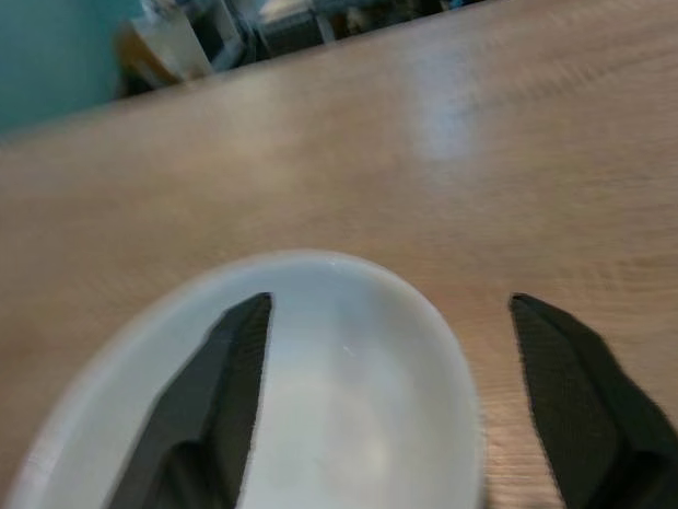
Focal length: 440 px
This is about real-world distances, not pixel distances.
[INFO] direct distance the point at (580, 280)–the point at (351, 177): 16cm
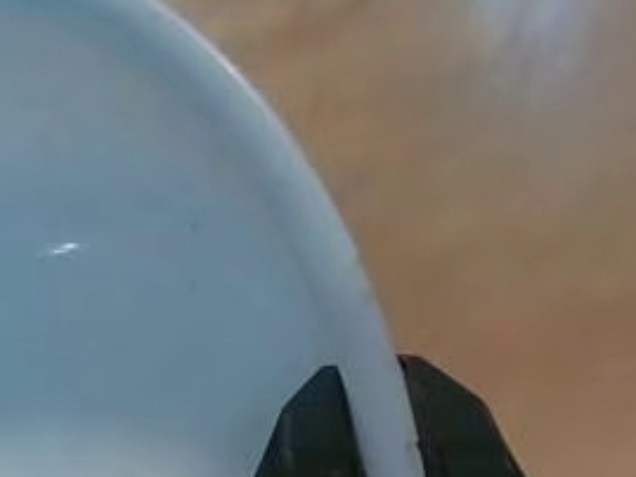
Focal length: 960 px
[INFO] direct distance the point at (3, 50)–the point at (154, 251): 3cm
